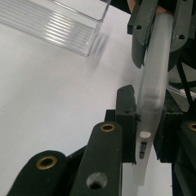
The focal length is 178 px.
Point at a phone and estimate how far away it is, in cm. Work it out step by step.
Location: (149, 101)
Edges: (138, 96), (163, 100)
Apparent size = √((163 - 138)² + (100 - 96)²) = 25 px
Actual size ≈ 1.1 cm
Depth = focal length × actual size / apparent size = 178 × 1.1 / 25 = 7.8 cm
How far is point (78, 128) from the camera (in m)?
0.23
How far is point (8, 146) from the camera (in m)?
0.19
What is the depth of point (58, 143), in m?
0.21
